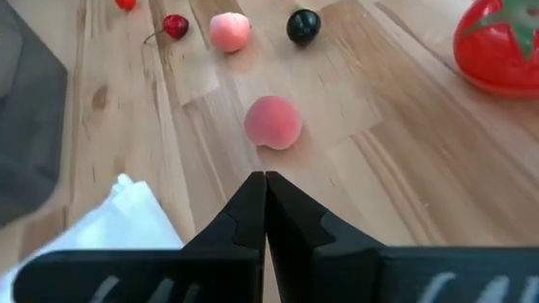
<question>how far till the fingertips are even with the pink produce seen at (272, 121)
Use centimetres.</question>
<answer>7.3</answer>
